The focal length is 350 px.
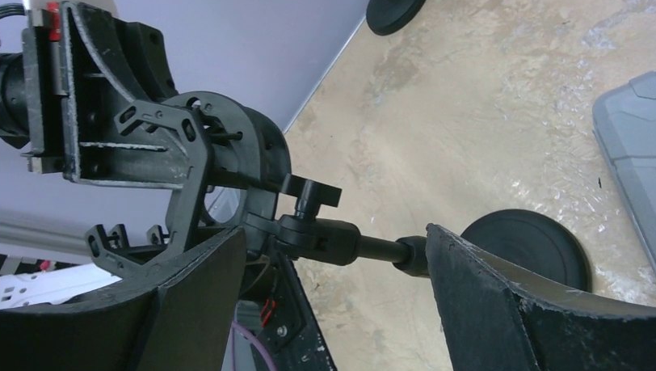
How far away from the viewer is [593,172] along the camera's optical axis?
0.888 feet

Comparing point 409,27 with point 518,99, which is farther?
point 409,27

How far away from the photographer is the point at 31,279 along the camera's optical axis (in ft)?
1.291

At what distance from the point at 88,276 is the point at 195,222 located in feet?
1.130

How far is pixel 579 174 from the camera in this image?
27.7cm

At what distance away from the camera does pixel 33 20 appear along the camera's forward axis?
18.8 centimetres

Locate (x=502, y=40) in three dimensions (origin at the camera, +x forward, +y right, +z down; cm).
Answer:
(37.0, 18.6, -15.5)

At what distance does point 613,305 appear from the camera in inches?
2.56

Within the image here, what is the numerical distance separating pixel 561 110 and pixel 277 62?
1.527ft

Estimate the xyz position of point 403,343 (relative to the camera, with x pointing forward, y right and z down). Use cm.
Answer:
(34.7, 7.6, 15.8)

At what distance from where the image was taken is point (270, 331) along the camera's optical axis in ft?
1.614

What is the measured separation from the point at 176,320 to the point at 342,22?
0.629 meters

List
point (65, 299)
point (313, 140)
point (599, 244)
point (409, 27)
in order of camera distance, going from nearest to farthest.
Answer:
point (599, 244) < point (65, 299) < point (409, 27) < point (313, 140)

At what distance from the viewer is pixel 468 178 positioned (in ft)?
1.149

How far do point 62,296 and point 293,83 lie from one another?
0.474m

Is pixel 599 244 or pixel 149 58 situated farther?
pixel 599 244

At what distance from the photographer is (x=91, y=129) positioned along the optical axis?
20.3cm

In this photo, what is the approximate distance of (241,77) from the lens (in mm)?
623

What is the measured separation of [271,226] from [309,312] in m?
0.336

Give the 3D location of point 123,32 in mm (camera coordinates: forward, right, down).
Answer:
(215, -124, -93)

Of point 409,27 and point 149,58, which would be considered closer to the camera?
point 149,58

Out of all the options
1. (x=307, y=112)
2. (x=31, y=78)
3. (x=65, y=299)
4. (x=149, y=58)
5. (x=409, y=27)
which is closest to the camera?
(x=31, y=78)

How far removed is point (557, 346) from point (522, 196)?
0.280 meters
